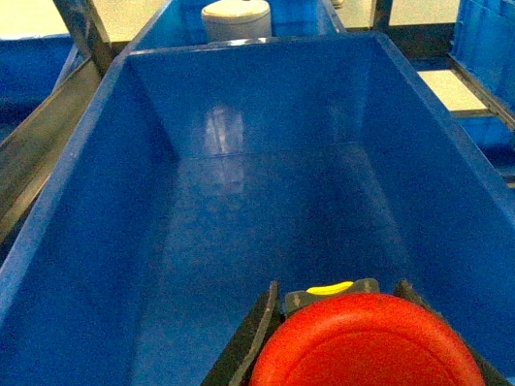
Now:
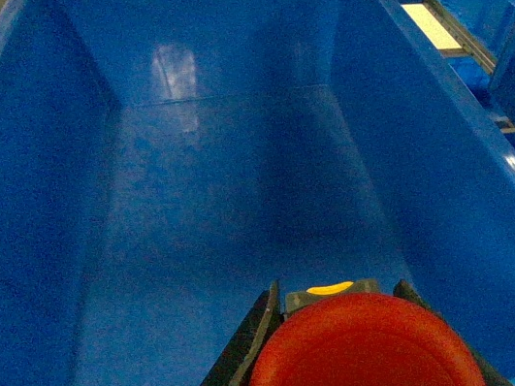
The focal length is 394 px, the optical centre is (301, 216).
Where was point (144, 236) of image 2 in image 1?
[193, 269]
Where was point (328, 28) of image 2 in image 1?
[359, 94]
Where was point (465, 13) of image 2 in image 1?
[488, 78]
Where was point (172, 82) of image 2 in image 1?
[222, 139]
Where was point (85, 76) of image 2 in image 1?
[153, 134]
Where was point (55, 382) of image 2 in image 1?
out of view
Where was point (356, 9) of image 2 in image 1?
[382, 78]
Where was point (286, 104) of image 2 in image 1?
[321, 158]
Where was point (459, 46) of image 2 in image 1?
[485, 106]
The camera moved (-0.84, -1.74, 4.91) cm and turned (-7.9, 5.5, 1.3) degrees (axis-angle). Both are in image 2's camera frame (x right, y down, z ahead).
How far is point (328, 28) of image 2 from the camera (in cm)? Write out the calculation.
Match in image 1: (359, 94)
Lens distortion: small
With the camera's turn undone = (359, 94) rotated by (7.9, -5.5, -1.3) degrees = (319, 32)
Shift in x = 319 - 328 = -9 px, too small to triangulate
Estimated depth ≈ 49.8 cm
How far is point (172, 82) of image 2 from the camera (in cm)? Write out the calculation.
Match in image 1: (222, 139)
Lens distortion: small
With the camera's turn undone = (222, 139) rotated by (7.9, -5.5, -1.3) degrees = (175, 80)
Shift in x = 175 - 172 = 3 px, too small to triangulate
Estimated depth ≈ 51.5 cm
